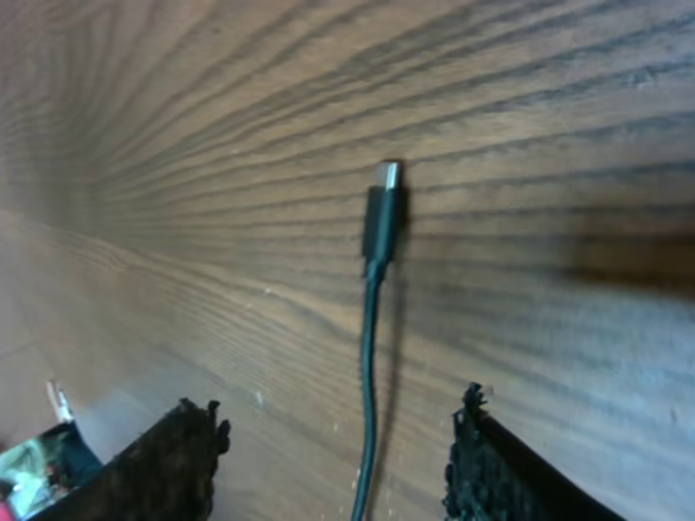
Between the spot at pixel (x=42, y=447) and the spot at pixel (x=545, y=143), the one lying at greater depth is the spot at pixel (x=42, y=447).
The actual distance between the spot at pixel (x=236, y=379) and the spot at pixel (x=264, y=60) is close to one hundred seventy millimetres.
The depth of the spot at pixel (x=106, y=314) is three hundred eighty-nine millimetres.
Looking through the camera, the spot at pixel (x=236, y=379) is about two hundred fifty-six millimetres away.
